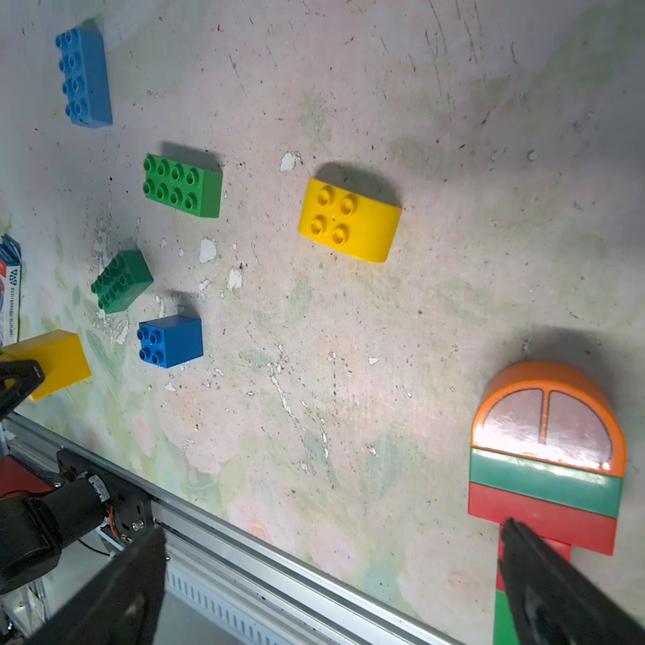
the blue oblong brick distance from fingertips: 389 mm
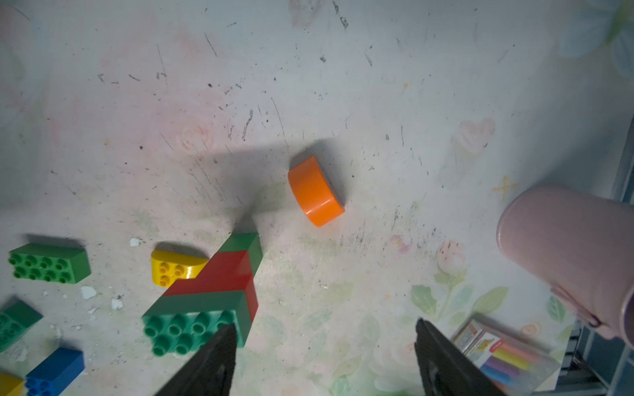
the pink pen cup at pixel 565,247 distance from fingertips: 241 mm
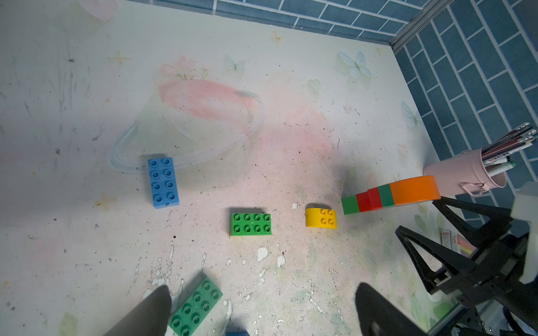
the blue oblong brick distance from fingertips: 221 mm
